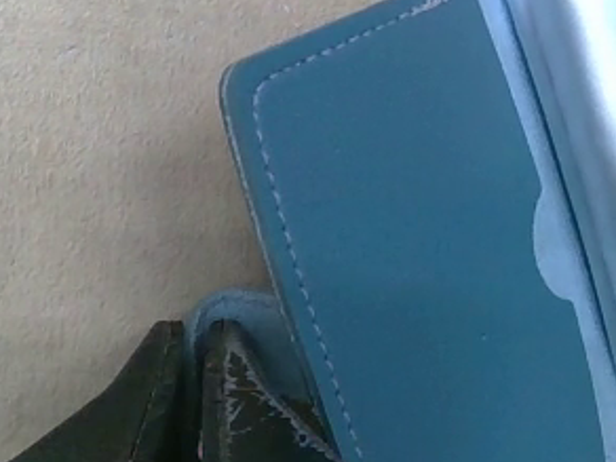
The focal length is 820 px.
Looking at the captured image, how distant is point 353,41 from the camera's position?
0.115 m

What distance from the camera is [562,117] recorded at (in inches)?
5.98

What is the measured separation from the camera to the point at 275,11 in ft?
0.485

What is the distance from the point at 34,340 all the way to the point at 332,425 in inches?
2.40

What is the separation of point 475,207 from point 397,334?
26mm

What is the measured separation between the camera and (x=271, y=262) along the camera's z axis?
0.109 metres

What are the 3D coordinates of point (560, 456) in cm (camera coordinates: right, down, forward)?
(4.4, 3.9, 14.8)

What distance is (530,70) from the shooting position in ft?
0.487

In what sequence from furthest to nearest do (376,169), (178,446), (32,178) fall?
(32,178)
(376,169)
(178,446)

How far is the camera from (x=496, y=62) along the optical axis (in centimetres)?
13.9

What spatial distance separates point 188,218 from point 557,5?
7.5 cm

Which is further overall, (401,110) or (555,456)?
(555,456)

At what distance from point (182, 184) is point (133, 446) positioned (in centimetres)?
6.9

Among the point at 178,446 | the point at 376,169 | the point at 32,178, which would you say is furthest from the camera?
the point at 32,178

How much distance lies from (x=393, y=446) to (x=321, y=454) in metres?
0.036

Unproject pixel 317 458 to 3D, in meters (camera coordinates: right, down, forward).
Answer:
(0.001, 0.024, 0.086)

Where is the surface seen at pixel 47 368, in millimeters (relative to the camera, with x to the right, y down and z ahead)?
(-47, 25, 147)

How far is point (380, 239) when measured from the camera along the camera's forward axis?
0.392 feet

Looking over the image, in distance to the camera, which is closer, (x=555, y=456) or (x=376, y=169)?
(x=376, y=169)

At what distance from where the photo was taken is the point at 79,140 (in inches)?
5.57

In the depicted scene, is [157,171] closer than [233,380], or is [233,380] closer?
[233,380]

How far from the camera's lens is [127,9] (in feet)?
0.461

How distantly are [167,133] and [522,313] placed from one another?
0.069 meters
